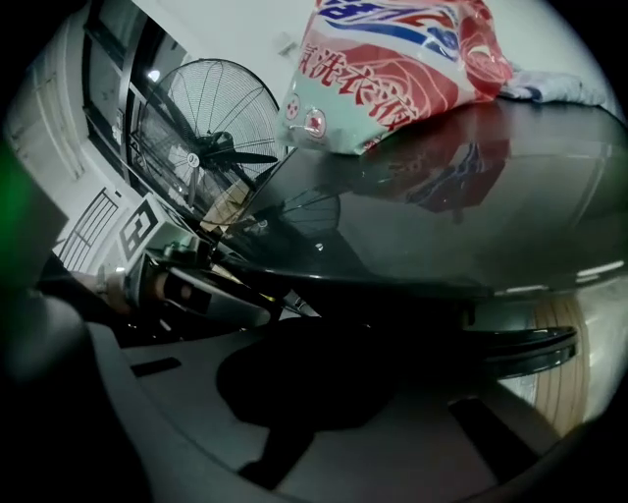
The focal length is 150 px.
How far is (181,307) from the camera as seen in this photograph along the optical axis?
3.70 inches

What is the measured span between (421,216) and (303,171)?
0.129 m

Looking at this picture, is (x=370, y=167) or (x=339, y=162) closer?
(x=370, y=167)

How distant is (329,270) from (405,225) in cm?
4.1

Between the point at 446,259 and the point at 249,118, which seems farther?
the point at 249,118

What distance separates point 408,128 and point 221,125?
72.4cm

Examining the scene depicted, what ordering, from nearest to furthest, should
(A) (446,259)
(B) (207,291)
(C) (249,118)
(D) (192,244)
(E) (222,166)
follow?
1. (A) (446,259)
2. (B) (207,291)
3. (D) (192,244)
4. (C) (249,118)
5. (E) (222,166)

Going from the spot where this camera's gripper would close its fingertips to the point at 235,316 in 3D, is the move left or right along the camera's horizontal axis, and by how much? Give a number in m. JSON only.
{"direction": "left", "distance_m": 0.056}

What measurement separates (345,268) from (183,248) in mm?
178

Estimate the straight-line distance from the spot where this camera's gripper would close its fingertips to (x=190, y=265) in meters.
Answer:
0.137

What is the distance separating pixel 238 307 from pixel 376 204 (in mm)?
121

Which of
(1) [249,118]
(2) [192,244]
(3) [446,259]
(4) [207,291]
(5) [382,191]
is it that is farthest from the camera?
(1) [249,118]

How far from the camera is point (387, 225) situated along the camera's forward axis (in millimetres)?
66

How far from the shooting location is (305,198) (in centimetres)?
11.6

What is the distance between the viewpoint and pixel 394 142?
80mm

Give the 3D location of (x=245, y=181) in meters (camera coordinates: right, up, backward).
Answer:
(-0.354, 0.344, -0.696)

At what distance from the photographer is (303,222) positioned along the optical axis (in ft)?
0.339

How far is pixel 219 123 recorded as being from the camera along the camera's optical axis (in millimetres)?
444

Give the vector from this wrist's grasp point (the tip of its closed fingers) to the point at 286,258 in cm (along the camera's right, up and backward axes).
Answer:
(-1.1, 4.5, 1.3)

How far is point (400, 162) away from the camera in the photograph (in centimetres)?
7.6

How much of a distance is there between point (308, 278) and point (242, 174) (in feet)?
2.576

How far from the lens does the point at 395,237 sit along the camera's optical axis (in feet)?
0.195

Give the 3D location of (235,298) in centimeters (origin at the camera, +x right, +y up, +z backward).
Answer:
(-6.2, -4.0, -10.5)

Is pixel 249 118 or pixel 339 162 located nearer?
pixel 339 162

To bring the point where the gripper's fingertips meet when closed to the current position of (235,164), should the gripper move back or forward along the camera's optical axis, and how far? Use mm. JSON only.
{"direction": "forward", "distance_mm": 488}

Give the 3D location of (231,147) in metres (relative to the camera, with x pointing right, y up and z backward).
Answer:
(-0.354, 0.426, -0.516)

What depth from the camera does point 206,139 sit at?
46.3 cm
